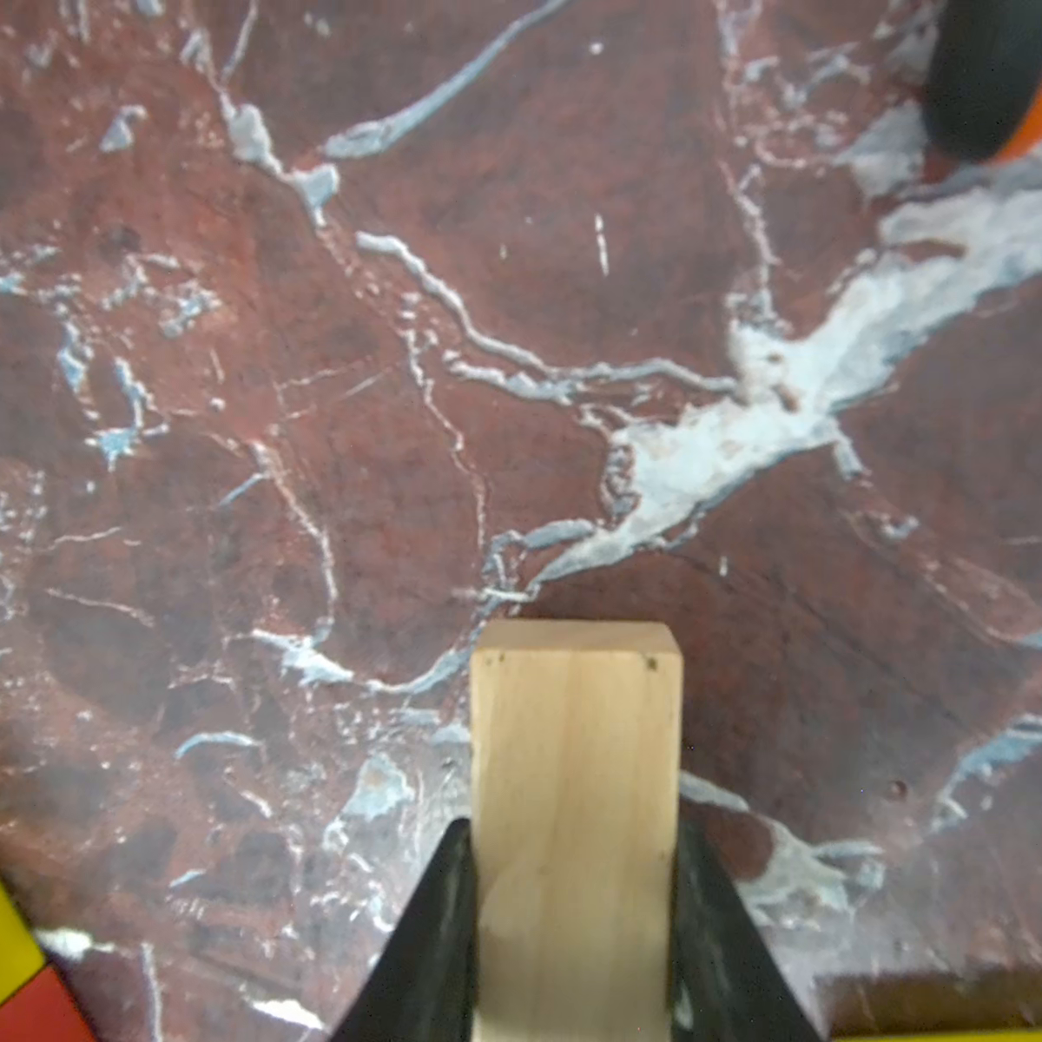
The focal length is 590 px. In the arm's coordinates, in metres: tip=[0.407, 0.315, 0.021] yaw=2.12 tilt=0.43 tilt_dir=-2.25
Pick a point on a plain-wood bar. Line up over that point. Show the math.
Plain-wood bar: pixel (573, 723)
Spot straight below the gripper: (572, 845)
Offset right in the image ~ 0.002 m
Offset up in the image ~ 0.024 m
Image right, in the arm's axes = (cos(yaw), sin(yaw)) = (cos(2.12), sin(2.12)) = (-0.522, 0.853)
Image up, in the arm's axes = (-sin(yaw), cos(yaw)) = (-0.853, -0.522)
Move = offset right * image right + offset up * image up = 0.002 * (-0.522, 0.853) + 0.024 * (-0.853, -0.522) = (-0.022, -0.011) m
Goal = tip + move = (0.407, 0.315) + (-0.022, -0.011) = (0.385, 0.304) m
Length of the move = sqrt((-0.022)**2 + (-0.011)**2) = 0.025 m
Lined up to begin with (within 0.02 m)? 0.025 >= 0.02, so no
